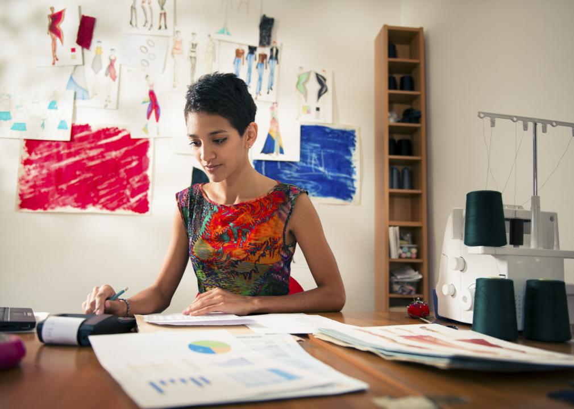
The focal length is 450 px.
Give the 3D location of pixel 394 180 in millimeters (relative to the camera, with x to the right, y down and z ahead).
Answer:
(723, -162, 3014)

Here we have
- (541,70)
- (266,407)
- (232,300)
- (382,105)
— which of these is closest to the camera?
(266,407)

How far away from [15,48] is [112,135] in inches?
32.8

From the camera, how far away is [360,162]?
3.17 metres

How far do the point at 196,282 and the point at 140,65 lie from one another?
4.87 feet

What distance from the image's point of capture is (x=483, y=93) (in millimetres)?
2314

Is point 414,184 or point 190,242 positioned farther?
point 414,184

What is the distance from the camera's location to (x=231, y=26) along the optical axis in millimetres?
3115

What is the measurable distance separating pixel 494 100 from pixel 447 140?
53cm

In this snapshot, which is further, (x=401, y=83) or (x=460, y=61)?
(x=401, y=83)

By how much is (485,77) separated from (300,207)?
1433 mm

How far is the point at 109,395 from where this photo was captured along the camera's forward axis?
1.57 feet

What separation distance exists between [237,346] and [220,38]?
9.16ft

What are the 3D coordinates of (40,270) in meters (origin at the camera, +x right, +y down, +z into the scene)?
(-1.53, 0.41, 2.78)

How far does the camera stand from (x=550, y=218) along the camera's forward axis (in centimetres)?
118

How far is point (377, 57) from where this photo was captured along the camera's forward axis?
3211 millimetres

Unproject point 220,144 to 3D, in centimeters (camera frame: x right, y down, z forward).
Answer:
(-20, -19, 137)

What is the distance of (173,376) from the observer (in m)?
0.51

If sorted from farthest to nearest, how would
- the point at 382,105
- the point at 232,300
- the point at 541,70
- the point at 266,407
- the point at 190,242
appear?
the point at 382,105 > the point at 541,70 > the point at 190,242 > the point at 232,300 > the point at 266,407

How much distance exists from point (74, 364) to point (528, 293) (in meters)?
0.84

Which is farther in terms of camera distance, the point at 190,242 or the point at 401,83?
the point at 401,83

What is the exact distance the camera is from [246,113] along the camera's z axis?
1430 millimetres

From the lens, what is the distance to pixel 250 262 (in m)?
1.40
